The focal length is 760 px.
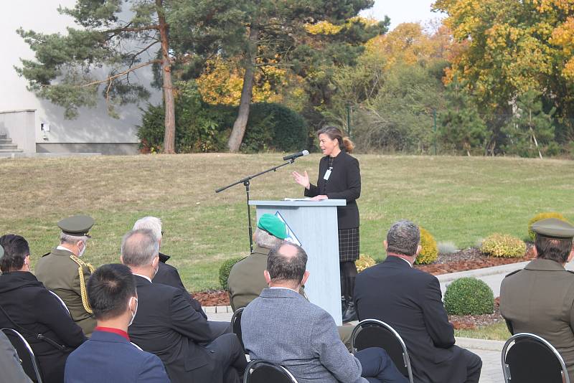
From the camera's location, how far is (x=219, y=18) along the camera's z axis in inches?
955

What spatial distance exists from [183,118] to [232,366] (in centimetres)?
2270

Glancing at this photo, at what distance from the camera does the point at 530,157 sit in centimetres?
3142

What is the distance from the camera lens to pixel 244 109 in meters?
29.1

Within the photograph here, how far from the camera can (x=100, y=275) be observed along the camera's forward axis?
3.29m

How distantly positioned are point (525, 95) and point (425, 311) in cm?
2896

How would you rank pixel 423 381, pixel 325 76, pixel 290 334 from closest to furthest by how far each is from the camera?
pixel 290 334
pixel 423 381
pixel 325 76

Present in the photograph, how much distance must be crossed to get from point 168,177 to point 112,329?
17.8 meters

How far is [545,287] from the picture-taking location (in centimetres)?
445

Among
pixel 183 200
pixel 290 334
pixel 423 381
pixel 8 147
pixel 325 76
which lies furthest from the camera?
pixel 325 76

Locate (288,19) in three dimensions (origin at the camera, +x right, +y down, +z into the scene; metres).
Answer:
(0.07, -6.64, 29.44)

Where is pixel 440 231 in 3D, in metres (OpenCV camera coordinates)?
(3.19, 0.83, 15.86)

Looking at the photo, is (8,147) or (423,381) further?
(8,147)

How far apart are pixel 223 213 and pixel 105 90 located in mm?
11747

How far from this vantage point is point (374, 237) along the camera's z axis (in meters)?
14.9

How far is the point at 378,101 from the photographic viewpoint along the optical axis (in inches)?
1471

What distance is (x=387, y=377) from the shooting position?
4449mm

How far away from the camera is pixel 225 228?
1605cm

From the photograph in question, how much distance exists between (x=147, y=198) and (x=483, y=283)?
11.3 metres

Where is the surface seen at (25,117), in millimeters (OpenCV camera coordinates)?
(-9090, -2581, 26469)

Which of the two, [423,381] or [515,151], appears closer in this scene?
[423,381]

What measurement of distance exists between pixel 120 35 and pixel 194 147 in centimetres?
469

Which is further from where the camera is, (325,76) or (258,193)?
(325,76)
